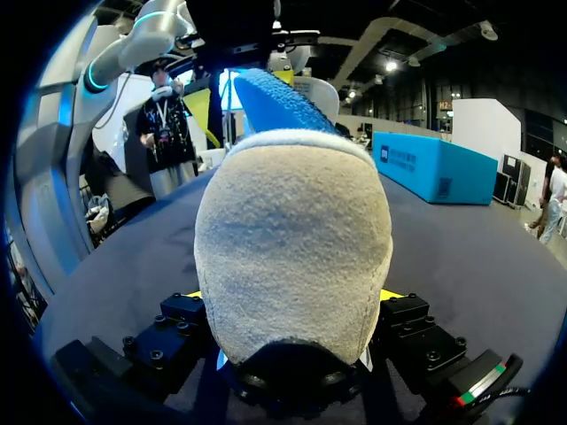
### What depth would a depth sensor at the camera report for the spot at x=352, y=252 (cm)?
5cm.

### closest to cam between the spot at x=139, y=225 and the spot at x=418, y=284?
The spot at x=418, y=284.

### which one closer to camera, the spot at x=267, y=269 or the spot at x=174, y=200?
The spot at x=267, y=269.

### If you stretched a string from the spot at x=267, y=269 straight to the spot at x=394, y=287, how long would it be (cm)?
14cm.

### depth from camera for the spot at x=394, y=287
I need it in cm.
15cm.

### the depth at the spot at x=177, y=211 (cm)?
31cm.

